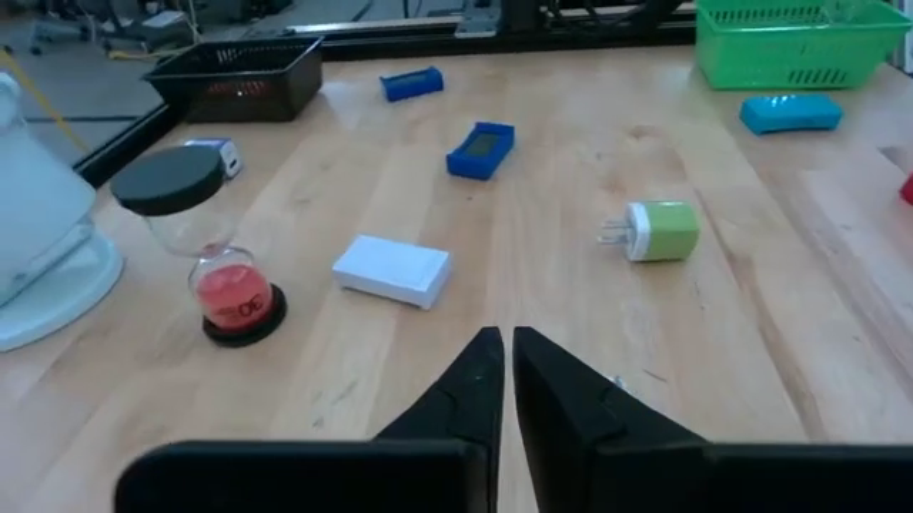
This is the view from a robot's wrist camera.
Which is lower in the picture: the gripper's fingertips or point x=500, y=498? In the picture, point x=500, y=498 appears lower than the gripper's fingertips.
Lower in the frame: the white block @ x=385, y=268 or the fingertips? The fingertips are lower in the frame.
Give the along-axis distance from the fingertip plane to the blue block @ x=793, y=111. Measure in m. Around 0.284m forward.
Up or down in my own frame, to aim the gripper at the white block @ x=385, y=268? You'd move down.
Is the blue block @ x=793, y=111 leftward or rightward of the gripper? From what I can see, right.
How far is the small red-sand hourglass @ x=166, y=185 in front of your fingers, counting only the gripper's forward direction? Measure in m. Something like 0.092m.
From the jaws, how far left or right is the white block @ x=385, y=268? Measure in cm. Around 5.3cm left.
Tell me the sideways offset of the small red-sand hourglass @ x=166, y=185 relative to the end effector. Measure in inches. Something like 5.2in left.
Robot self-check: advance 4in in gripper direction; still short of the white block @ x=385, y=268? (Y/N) Y
